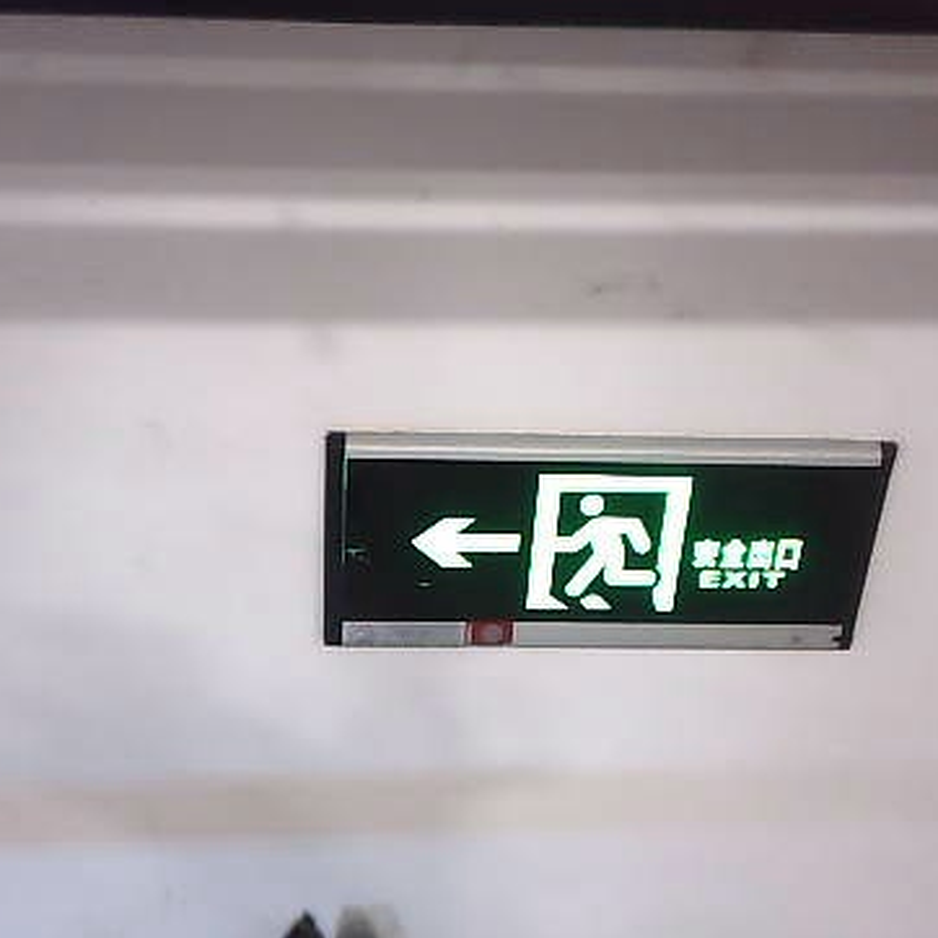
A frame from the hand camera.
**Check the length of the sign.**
36 cm

